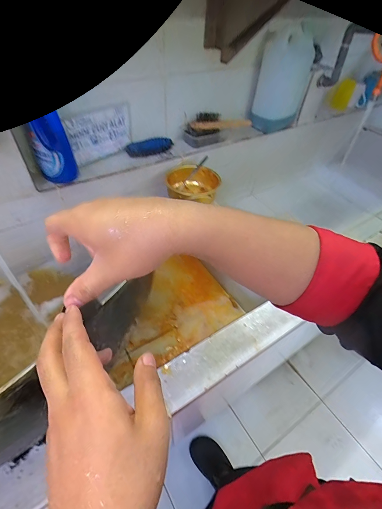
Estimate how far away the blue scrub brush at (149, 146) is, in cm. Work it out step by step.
Opposite edges: (126, 152), (172, 141)
Real size across the view ~ 15.5 cm
Apparent size = sqrt((172 - 126)**2 + (152 - 141)**2) = 47 px
Focal length ~ 260 px
Depth = focal length * real size / apparent size = 260 * 15.5 / 47 = 85.7 cm
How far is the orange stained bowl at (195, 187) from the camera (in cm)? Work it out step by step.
Opposite edges: (165, 176), (220, 184)
Real size across the view ~ 17.9 cm
Apparent size = sqrt((220 - 165)**2 + (184 - 176)**2) = 56 px
Depth = focal length * real size / apparent size = 260 * 17.9 / 56 = 83.1 cm
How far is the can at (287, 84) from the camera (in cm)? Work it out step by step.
Opposite edges: (296, 22), (271, 133)
Real size across the view ~ 38.2 cm
Apparent size = sqrt((296 - 271)**2 + (133 - 22)**2) = 114 px
Depth = focal length * real size / apparent size = 260 * 38.2 / 114 = 87.1 cm
